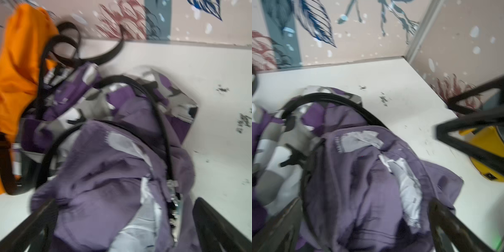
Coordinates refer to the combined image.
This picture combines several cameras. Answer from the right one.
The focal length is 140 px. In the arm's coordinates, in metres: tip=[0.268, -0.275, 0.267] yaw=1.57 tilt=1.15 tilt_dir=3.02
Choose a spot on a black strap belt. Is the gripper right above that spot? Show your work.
Black strap belt: at (328, 95)
Going straight down, the gripper lands at: (338, 224)
Error right in the image ~ -0.051 m
Error up in the image ~ 0.257 m
Image right, in the arm's axes = (cos(yaw), sin(yaw)) = (cos(1.57), sin(1.57)) = (0.001, 1.000)
Image up, in the arm's axes = (-sin(yaw), cos(yaw)) = (-1.000, 0.001)
Move = error right * image right + error up * image up = -0.051 * (0.001, 1.000) + 0.257 * (-1.000, 0.001) = (-0.257, -0.051) m
New position = tip + move = (0.268, -0.275) + (-0.257, -0.051) = (0.011, -0.326) m
Distance to move = sqrt((-0.257)**2 + (-0.051)**2) = 0.262 m
Lined up (within 0.02 m)? 0.262 >= 0.02, so no
